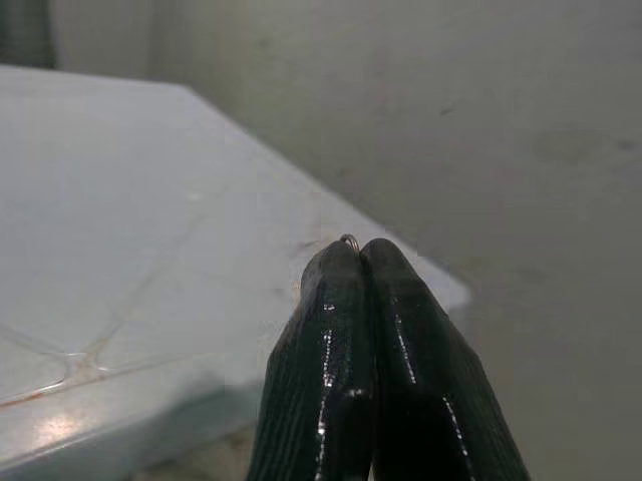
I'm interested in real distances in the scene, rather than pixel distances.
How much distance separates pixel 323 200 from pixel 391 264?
367 mm

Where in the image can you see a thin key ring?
(348, 238)

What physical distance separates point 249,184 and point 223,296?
0.198 m

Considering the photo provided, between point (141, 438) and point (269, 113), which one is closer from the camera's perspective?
point (141, 438)

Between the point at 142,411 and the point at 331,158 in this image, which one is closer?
the point at 142,411

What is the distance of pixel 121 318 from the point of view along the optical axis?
0.237 m

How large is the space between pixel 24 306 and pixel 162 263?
84 mm

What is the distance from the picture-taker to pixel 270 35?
3.004ft

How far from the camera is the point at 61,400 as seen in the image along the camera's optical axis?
7.33 inches

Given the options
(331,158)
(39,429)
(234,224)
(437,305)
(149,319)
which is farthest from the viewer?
(331,158)

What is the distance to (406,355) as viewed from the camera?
0.062m

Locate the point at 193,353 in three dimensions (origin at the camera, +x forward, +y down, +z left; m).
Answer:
(0.225, 0.065, 0.071)

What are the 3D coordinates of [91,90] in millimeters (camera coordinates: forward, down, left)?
(881, -316, 497)

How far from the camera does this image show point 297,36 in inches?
33.99

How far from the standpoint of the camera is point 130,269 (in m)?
0.278

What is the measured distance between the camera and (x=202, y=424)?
0.203m

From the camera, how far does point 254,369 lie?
0.224m

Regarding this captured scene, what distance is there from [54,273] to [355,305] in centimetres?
26.0
